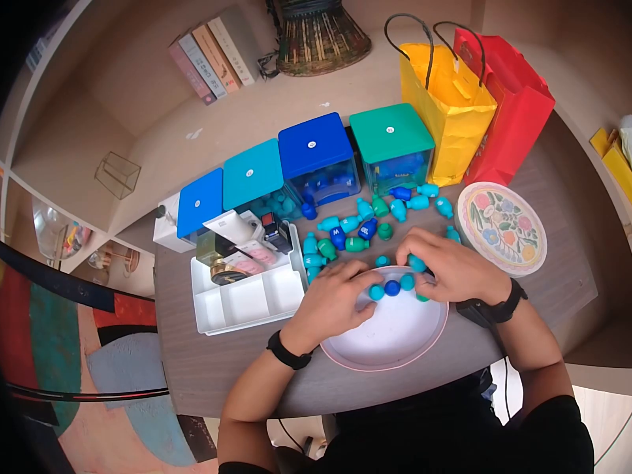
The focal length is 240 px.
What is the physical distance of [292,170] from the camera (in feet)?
1.296

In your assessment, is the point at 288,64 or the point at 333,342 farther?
the point at 288,64

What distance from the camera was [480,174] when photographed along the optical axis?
0.372m

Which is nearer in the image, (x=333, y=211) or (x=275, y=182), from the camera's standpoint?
(x=275, y=182)

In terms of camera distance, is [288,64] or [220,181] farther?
[288,64]

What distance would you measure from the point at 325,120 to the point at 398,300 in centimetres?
34.4

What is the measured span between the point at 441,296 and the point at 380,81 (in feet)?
1.690

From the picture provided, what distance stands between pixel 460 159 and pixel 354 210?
0.218m

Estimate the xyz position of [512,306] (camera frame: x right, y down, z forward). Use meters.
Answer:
(0.251, 0.091, 0.230)

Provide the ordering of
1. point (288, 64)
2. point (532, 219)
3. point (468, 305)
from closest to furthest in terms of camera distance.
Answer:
point (468, 305)
point (532, 219)
point (288, 64)

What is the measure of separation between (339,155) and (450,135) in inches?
6.96

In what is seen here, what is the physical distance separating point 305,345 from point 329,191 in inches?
11.47

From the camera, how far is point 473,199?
1.215 ft

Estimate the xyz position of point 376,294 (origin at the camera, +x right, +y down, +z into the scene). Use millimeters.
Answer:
(96, 94, 376)

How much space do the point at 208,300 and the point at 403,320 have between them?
0.405m

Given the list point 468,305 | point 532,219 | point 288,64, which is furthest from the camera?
point 288,64

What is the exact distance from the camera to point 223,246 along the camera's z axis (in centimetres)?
42.3

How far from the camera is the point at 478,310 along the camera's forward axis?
27.9 cm

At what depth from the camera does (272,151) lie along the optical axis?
16.65 inches

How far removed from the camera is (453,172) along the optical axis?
0.378 meters

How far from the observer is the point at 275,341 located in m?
0.333

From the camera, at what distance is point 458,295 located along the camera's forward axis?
265mm

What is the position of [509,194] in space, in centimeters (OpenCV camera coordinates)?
(36.2, -8.5, 35.0)
